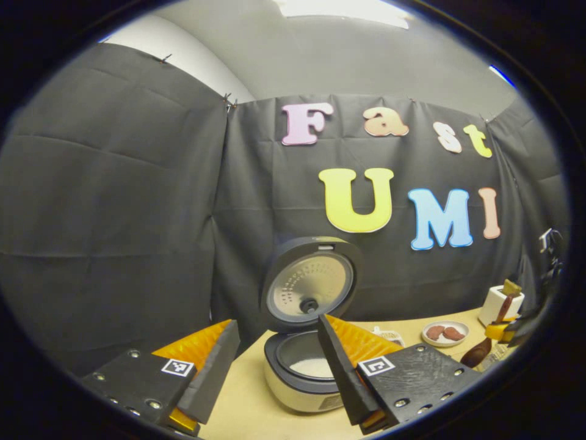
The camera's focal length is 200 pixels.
- camera to the cooker seen at <308, 366> longer than camera to the spot at pixel <336, 98>?
- no
- Where along the depth axis is the spot at pixel <356, 153>, counting from the camera in m?
- ~0.870 metres
- I'm trying to figure out if the spot at pixel <159, 155> or the spot at pixel <441, 180> is closer to the camera. Which?
- the spot at pixel <159, 155>
- How far away does the spot at pixel <328, 146> sit from the point where this was shot in m?
- ~0.901 metres
